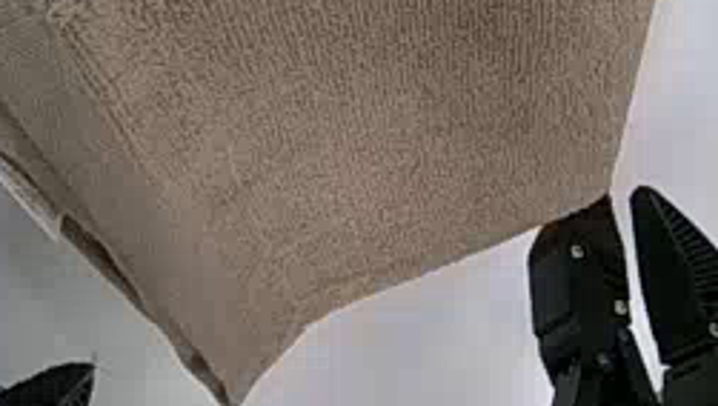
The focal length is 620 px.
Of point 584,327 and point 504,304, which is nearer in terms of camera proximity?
point 584,327

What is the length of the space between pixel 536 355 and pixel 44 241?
369 mm

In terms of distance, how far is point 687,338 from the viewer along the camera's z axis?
24.1 cm

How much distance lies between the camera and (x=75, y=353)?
0.241 m

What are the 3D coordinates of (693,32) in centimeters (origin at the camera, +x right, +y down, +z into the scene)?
(16.0, -8.2, 30.0)

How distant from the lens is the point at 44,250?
0.204 m

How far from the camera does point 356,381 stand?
14.29 inches

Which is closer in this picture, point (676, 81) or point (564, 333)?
point (564, 333)

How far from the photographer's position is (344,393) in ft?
1.193

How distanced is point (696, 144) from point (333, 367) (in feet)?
0.825

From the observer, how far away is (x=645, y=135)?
0.339m

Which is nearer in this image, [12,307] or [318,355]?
[12,307]

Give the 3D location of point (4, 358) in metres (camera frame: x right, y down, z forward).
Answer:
(-0.132, 0.058, 0.225)

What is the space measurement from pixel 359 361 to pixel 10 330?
18.7 cm

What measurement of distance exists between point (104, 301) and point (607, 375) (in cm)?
18.3

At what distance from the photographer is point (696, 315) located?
24.0cm

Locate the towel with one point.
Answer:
(350, 78)

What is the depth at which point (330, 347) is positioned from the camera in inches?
12.82
